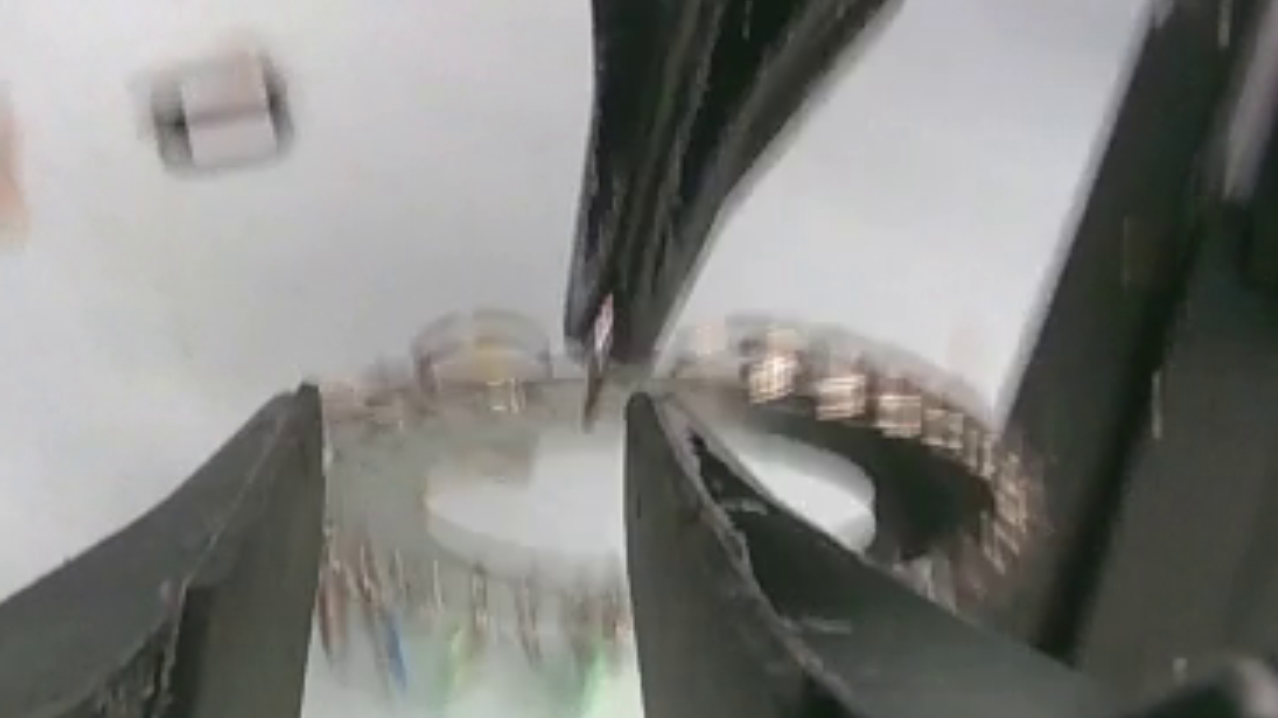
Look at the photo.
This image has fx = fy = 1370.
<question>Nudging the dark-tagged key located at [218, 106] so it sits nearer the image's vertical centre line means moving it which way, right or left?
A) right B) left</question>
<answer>A</answer>
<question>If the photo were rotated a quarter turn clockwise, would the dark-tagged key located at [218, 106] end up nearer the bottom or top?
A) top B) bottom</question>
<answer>A</answer>
